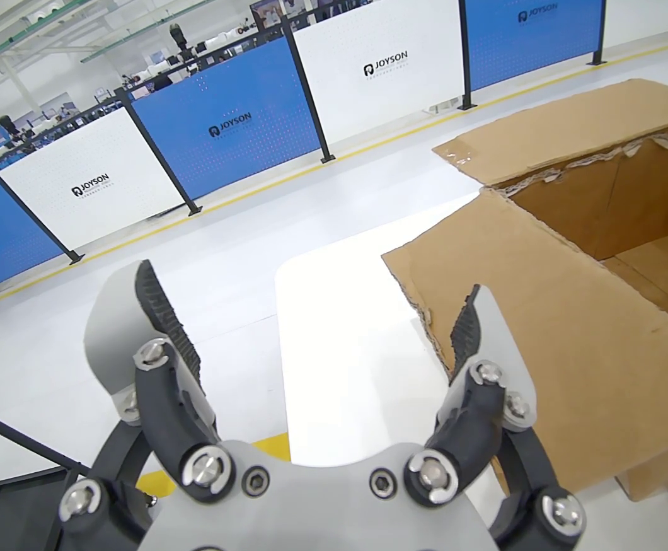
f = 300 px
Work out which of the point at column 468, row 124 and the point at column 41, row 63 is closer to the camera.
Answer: The point at column 468, row 124.
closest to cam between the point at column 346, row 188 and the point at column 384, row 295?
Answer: The point at column 384, row 295.
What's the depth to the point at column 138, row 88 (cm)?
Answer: 228 cm.
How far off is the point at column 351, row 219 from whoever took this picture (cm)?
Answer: 192 cm.
